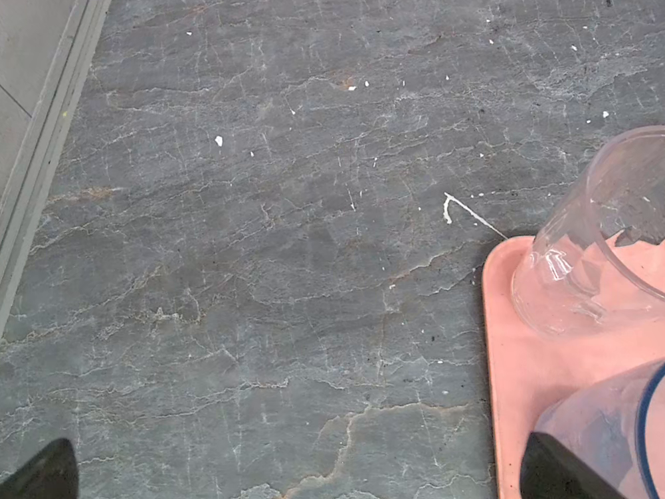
- Say the depth of the spot at pixel <16, 404>. Use centimeters.
- 32.1 centimetres
- The spot at pixel <236, 49> or the spot at pixel <343, 461>: which one is farther away from the camera?
- The spot at pixel <236, 49>
- How far is the spot at pixel <236, 49> away from the spot at pixel <8, 492> in centimeters?
- 41.3 centimetres
- camera to the spot at pixel <361, 327> distance pls
Use centimeters.
- 33.4 centimetres
- Distance of the spot at pixel <577, 299> from camera < 60 centimetres?
- Yep
- Distance of the spot at pixel <8, 492> from the lens in centimeters?
- 7.8 centimetres
- What distance separates the spot at pixel <143, 185> from the camera in centimeters?
- 37.6 centimetres
